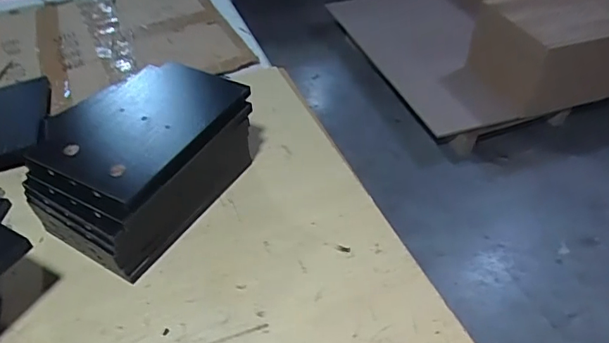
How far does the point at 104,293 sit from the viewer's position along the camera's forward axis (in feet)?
1.600

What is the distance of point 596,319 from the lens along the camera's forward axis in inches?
52.63

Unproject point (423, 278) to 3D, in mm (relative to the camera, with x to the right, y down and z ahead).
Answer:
(118, 107, 487)

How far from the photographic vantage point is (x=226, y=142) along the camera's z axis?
557 millimetres

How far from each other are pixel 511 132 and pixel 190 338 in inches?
61.11

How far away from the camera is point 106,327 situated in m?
0.459

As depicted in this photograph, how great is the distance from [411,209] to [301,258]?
3.586 ft

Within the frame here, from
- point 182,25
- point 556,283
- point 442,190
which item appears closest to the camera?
point 182,25

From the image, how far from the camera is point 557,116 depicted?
1.761 m

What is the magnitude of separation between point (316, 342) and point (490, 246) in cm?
121.7

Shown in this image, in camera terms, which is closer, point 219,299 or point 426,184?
point 219,299

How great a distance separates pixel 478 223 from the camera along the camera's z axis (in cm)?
154.8

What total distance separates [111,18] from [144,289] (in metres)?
0.606

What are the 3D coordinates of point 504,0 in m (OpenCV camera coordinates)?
(0.622, -0.532, 1.518)

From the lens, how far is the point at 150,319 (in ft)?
1.523

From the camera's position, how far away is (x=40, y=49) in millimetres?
839

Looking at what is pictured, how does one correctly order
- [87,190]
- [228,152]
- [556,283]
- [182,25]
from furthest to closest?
1. [556,283]
2. [182,25]
3. [228,152]
4. [87,190]

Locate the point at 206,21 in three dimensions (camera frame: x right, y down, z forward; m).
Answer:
(-0.174, -0.267, 0.871)

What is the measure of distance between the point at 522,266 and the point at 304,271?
1.189 meters

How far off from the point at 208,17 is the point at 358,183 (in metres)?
0.493

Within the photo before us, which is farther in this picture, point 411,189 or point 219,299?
point 411,189

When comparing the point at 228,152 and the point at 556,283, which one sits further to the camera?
the point at 556,283

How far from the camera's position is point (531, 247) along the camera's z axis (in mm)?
1514
